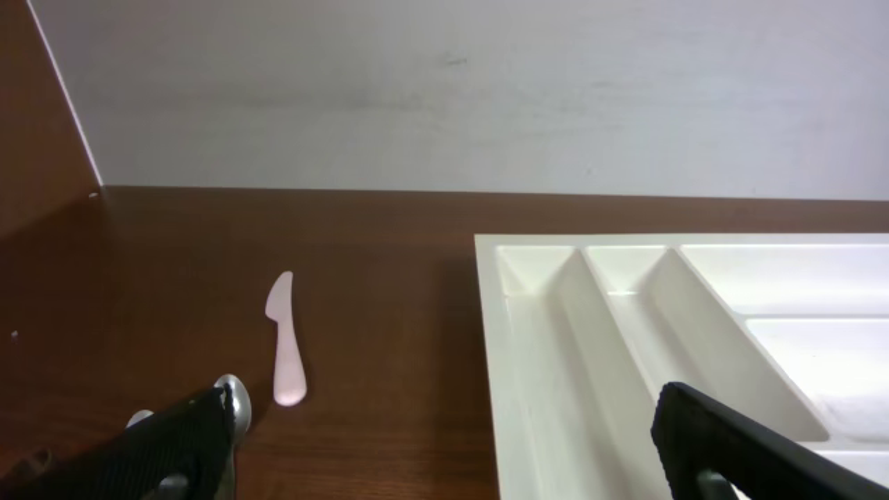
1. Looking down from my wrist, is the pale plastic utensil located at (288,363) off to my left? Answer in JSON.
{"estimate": true}
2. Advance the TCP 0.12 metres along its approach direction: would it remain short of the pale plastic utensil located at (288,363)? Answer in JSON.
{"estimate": true}
